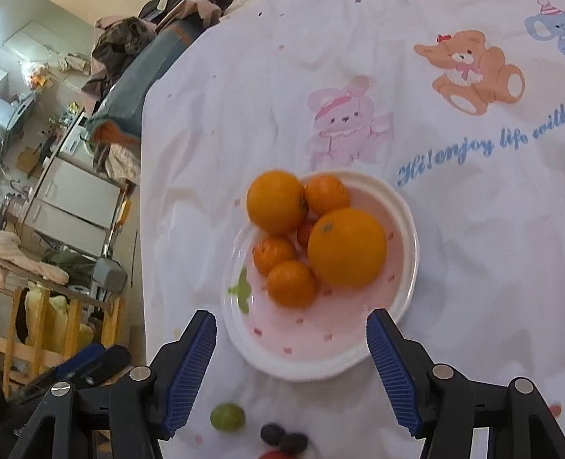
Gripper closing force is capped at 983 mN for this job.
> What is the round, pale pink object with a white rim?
A plate
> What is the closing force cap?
983 mN
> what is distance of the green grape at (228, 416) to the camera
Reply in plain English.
The green grape at (228, 416) lies at roughly 23.1 cm from the camera.
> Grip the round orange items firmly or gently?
Gently
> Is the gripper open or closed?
Open
